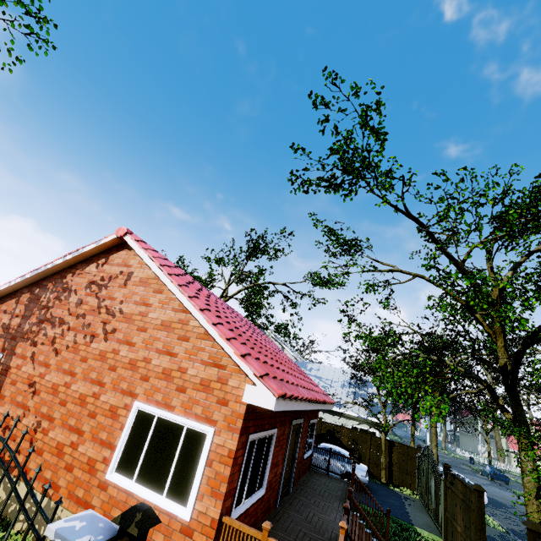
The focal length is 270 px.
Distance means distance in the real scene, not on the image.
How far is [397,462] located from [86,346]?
63.9 ft

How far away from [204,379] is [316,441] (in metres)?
17.2

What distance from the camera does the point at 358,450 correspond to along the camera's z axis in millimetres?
18125

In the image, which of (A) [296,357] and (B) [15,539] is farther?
(A) [296,357]

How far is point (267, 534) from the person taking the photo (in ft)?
13.9

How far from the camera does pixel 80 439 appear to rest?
230 inches

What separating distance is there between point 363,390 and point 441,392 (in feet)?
35.0

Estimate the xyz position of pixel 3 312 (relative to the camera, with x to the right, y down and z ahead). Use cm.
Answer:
(-836, 131, 848)

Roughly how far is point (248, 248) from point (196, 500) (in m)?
16.3

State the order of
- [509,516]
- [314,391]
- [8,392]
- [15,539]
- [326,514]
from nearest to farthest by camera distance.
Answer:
[15,539]
[8,392]
[326,514]
[314,391]
[509,516]

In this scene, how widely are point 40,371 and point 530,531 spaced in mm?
11709

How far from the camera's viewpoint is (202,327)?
6.13 meters

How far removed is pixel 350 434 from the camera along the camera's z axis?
20.2 meters

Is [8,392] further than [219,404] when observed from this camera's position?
Yes

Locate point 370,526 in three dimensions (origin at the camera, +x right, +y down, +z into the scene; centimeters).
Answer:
(240, 613, 649)

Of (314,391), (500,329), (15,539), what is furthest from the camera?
(500,329)

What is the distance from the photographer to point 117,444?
5.54m

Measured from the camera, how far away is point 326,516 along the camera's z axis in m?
7.90

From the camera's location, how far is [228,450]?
192 inches

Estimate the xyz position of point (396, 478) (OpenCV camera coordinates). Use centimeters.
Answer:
(792, 1306, 1695)

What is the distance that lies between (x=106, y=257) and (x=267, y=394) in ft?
21.3

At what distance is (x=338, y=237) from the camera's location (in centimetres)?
1430

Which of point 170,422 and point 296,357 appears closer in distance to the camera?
point 170,422
